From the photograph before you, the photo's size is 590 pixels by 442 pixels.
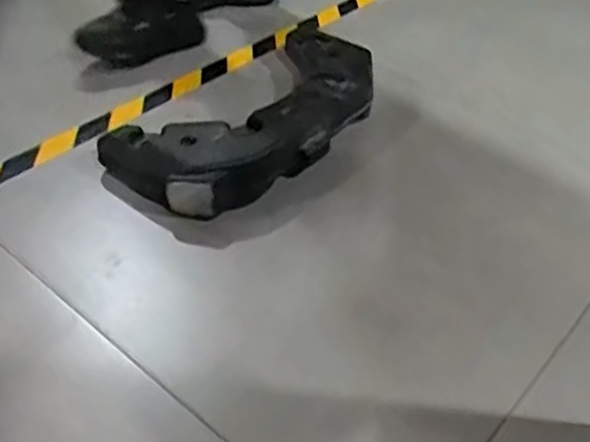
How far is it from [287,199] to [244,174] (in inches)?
3.25

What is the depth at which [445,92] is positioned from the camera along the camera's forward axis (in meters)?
1.208

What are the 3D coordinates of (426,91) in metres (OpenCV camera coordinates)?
(0.228, -0.224, 1.185)

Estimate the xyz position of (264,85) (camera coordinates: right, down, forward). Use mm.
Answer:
(-57, -251, 1259)

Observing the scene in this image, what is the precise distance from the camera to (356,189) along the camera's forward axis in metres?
1.033

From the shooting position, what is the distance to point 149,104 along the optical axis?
3.901 ft

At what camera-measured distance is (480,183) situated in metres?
1.292

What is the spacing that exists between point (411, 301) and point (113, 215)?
43.9 centimetres

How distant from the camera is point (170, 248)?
0.943 meters

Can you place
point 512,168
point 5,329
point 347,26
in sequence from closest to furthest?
point 5,329 → point 512,168 → point 347,26

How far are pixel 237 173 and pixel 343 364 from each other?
0.311 meters

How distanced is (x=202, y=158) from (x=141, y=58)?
0.380 m

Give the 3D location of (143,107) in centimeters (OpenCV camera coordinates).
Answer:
(-26.5, -19.9, 119.0)

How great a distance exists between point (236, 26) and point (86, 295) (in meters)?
0.745

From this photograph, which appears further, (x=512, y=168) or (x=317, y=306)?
(x=512, y=168)

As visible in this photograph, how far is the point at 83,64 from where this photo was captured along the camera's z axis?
4.059 feet

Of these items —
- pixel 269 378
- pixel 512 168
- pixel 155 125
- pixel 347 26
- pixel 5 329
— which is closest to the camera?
pixel 5 329

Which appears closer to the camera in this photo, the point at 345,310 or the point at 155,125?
the point at 345,310

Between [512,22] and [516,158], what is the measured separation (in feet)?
1.847

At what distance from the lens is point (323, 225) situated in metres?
1.012

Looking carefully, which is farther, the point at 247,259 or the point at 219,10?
the point at 219,10

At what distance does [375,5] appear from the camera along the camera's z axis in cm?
154.8

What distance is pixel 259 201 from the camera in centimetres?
100.4
